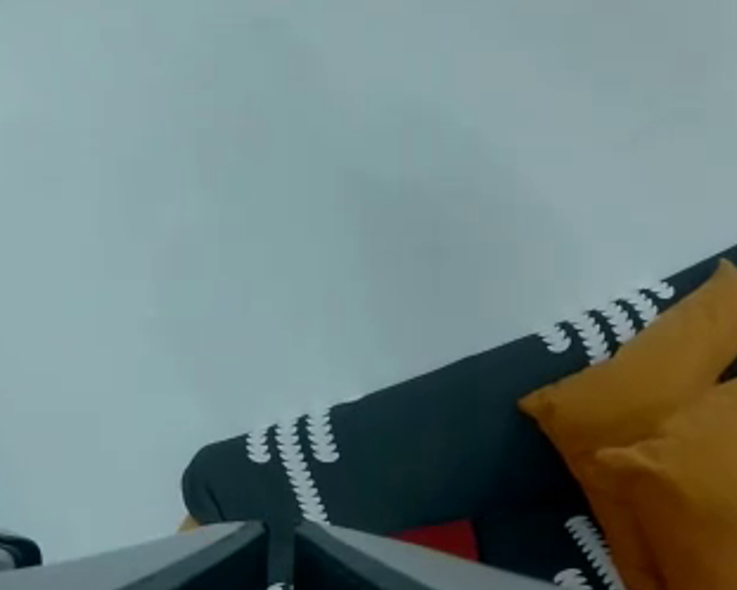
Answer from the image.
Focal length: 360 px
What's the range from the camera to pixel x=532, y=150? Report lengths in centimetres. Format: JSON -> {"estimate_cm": 62}
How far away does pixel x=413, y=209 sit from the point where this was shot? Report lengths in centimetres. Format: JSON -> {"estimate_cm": 63}
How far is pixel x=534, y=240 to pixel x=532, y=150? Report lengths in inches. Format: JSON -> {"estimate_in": 6}
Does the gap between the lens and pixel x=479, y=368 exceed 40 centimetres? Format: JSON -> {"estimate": true}
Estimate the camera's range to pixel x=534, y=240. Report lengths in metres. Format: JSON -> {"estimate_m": 0.65}
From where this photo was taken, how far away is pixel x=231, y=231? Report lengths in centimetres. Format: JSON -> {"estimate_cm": 61}
